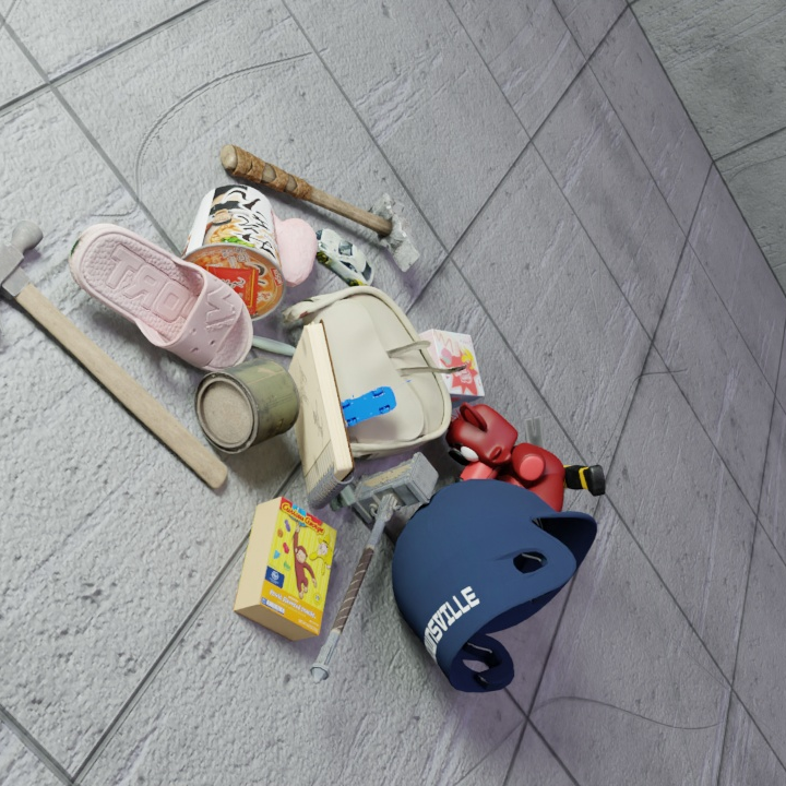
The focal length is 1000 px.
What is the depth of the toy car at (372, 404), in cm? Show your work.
Endpoints: (342, 415), (395, 395)
True size: about 6.9 cm
Size in the image = sqrt((395 - 342)^2 + (415 - 395)^2) = 57 px
Depth = focal length * true size / size in the image = 1000 * 6.9 / 57 = 121.1 cm
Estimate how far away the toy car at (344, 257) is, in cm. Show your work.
Endpoints: (316, 237), (372, 281)
True size: about 9.6 cm
Size in the image = sqrt((372 - 316)^2 + (281 - 237)^2) = 71 px
Depth = focal length * true size / size in the image = 1000 * 9.6 / 71 = 135.2 cm
